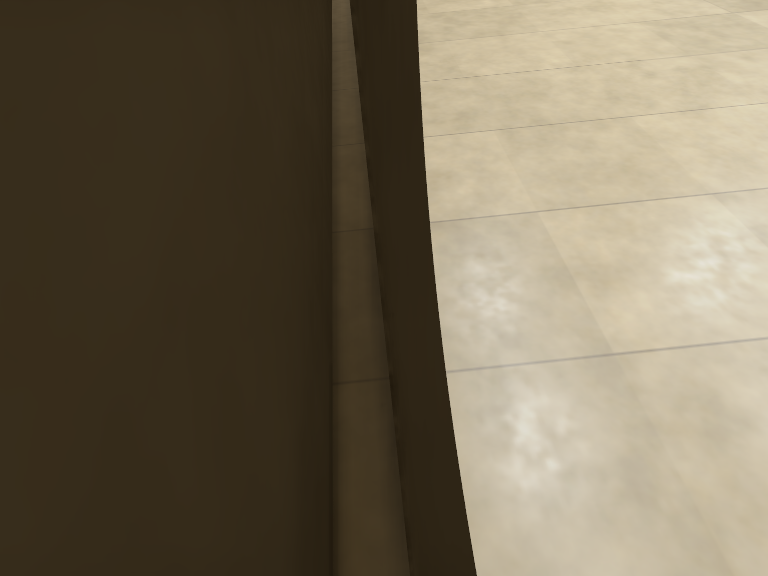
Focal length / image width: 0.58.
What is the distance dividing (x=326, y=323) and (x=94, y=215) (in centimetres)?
90.0

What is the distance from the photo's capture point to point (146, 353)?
26.2cm

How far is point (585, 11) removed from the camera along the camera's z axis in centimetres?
303.6

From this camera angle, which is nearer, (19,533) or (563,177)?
(19,533)

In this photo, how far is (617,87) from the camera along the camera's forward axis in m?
2.183

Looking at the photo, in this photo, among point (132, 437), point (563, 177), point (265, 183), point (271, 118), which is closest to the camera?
point (132, 437)

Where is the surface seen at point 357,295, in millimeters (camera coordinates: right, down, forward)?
(-77, 22, 1320)

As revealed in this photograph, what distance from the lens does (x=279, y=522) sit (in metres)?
0.507

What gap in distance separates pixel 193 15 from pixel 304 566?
650 millimetres

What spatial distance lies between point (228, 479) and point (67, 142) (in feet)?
0.898

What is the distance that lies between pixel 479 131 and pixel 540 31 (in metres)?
1.367

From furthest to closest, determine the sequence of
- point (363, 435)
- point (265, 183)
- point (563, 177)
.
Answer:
point (563, 177) → point (363, 435) → point (265, 183)

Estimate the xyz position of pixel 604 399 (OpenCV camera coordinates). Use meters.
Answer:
(0.504, 0.255, 1.037)

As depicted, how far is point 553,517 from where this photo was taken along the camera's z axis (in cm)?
87.0

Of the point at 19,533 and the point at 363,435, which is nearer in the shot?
the point at 19,533

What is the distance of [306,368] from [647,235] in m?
1.194

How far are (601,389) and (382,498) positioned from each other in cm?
56.0

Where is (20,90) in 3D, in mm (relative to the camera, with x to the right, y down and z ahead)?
(-149, -81, 186)

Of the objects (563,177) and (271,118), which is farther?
(563,177)

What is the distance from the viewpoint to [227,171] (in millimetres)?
450

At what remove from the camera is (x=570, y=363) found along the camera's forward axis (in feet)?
3.643

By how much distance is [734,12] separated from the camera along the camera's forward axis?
2.830m

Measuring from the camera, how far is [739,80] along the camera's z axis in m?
2.151
